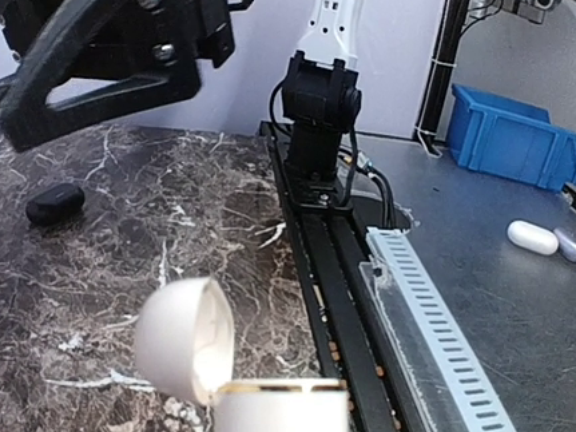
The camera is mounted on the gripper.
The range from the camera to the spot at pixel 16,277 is 0.321 metres.
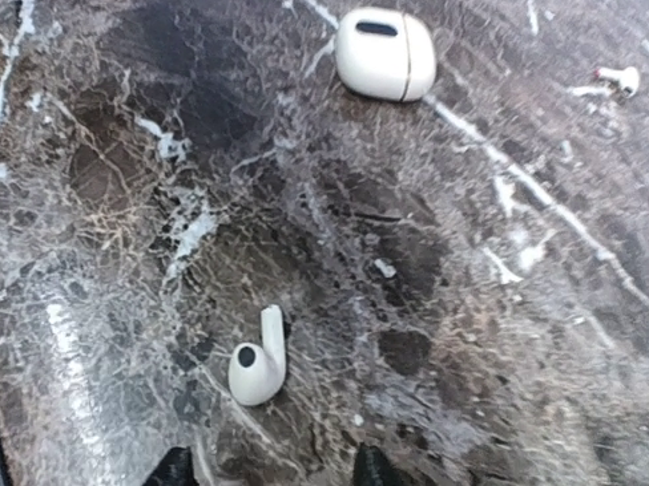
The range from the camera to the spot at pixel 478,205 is 0.173 metres.
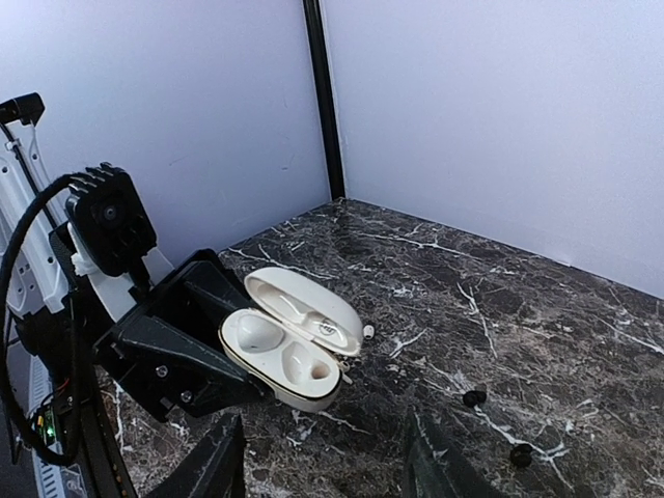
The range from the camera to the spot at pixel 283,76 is 0.802 metres.
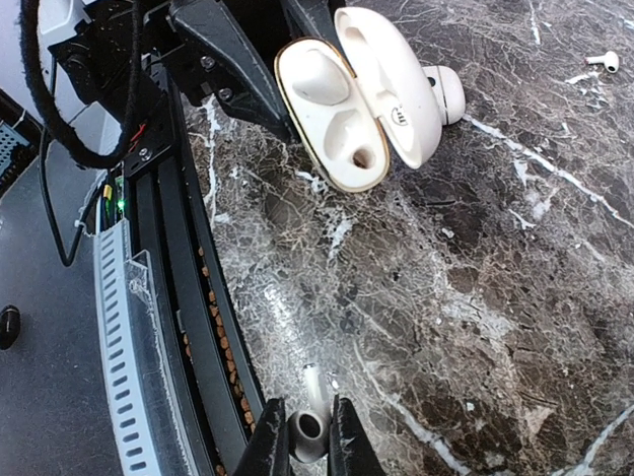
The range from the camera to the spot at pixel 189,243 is 0.252 metres.
